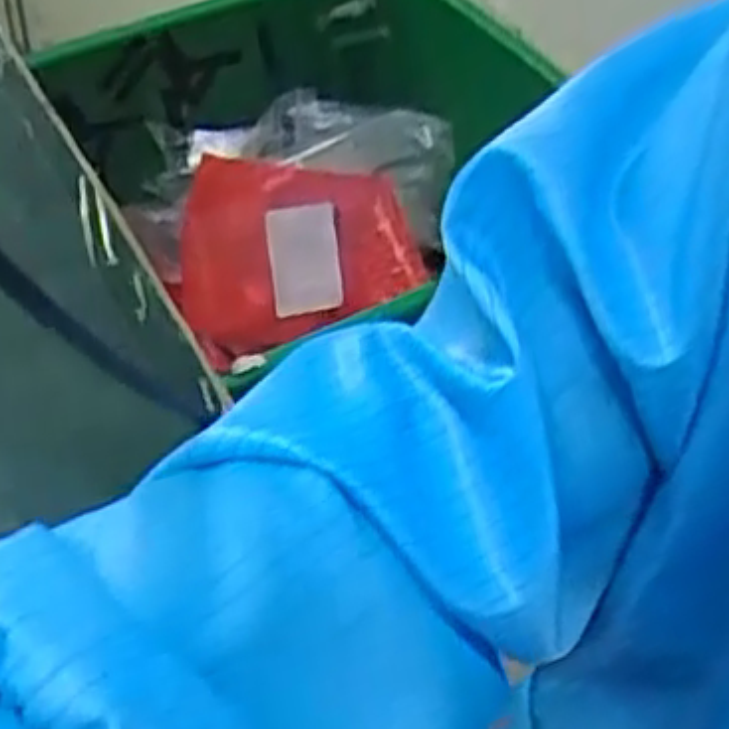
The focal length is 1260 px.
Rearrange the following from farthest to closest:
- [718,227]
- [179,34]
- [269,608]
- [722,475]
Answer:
[179,34] → [722,475] → [718,227] → [269,608]

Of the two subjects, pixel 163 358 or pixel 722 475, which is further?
pixel 163 358

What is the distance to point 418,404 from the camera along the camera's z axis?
33.1 centimetres

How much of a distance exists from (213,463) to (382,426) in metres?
0.044

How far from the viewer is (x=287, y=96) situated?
879mm

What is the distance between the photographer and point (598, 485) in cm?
33.4

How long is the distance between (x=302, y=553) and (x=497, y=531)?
6.2cm

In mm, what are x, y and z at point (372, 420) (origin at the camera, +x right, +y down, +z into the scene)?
(2, 14, 318)

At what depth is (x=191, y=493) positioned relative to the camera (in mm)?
292

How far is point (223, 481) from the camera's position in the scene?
11.76 inches

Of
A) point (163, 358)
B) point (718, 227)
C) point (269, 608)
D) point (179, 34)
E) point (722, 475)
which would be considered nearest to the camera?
point (269, 608)

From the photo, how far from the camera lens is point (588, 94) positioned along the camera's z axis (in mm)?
333

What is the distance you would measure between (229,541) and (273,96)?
634mm

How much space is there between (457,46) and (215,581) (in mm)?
747

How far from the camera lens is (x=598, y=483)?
0.335 metres

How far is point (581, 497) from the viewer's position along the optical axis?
0.335m

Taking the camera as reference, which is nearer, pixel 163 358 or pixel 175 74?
pixel 163 358

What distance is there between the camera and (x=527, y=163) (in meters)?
0.315

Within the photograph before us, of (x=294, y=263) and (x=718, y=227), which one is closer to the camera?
(x=718, y=227)

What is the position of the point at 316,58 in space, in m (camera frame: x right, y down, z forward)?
(-0.033, -0.213, 0.885)

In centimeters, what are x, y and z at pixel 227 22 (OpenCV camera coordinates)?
(-8.9, -22.2, 82.5)

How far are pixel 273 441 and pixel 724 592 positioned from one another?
0.482 feet

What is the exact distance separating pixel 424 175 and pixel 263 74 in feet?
0.424
